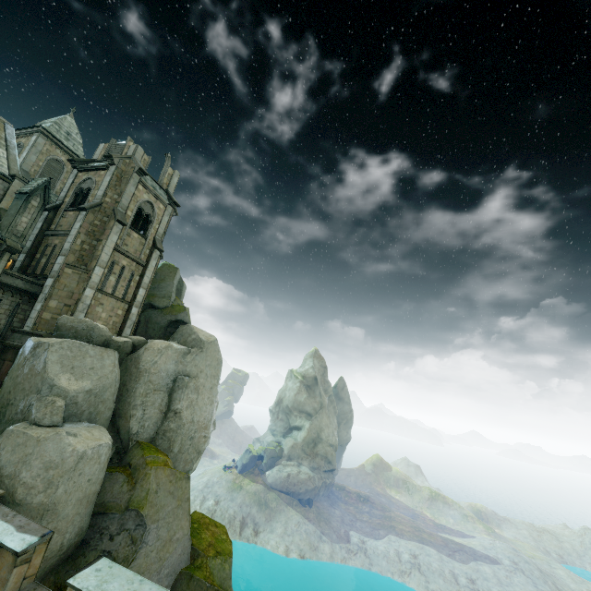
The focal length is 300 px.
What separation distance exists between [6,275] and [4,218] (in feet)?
11.7

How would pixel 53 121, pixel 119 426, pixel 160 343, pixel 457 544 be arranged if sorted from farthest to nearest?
pixel 457 544 > pixel 53 121 > pixel 160 343 > pixel 119 426

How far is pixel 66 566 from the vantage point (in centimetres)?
1413

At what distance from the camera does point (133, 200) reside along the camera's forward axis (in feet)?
78.2

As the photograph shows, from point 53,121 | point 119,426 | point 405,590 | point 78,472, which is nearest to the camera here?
point 78,472

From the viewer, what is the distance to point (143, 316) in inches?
1056

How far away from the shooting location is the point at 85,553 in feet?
48.3

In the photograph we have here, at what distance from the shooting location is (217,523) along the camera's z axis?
2072cm

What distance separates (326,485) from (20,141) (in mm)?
66698

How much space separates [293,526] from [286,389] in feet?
90.2

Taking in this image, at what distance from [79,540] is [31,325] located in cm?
1252

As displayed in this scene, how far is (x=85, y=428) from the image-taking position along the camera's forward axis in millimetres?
15734

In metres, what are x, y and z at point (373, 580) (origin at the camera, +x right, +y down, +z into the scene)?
(11.04, 40.31, 41.81)

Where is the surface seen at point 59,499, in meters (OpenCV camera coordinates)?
(-10.35, 8.94, 12.97)

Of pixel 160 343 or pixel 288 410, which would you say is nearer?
pixel 160 343

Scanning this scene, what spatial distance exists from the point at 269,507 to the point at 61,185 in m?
54.4

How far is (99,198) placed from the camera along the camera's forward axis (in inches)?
878

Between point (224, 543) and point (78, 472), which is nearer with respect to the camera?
point (78, 472)

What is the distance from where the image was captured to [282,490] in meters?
51.4

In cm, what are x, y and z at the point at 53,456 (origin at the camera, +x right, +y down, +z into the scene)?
(-1117, 743, 1362)

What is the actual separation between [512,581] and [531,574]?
508 centimetres

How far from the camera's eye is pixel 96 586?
17.3 feet

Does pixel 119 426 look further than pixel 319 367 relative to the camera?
No
